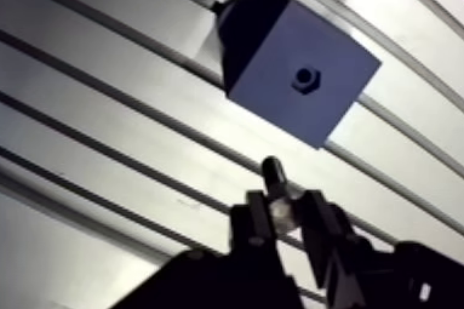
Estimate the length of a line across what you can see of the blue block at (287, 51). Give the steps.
Real size ≈ 7.6 cm
Endpoints: (248, 110), (314, 11)
Apparent size = √((314 − 248)² + (110 − 11)²) = 119 px
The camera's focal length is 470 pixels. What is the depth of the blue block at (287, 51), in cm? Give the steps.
Distance from the camera = focal length × real size ÷ apparent size = 470 × 7.6 ÷ 119 = 30.0 cm
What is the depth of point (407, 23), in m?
0.333
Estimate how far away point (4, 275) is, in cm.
44.6
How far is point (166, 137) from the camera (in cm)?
38.4
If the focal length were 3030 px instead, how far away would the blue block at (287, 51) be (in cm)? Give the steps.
Distance from the camera = focal length × real size ÷ apparent size = 3030 × 7.6 ÷ 119 = 193.5 cm
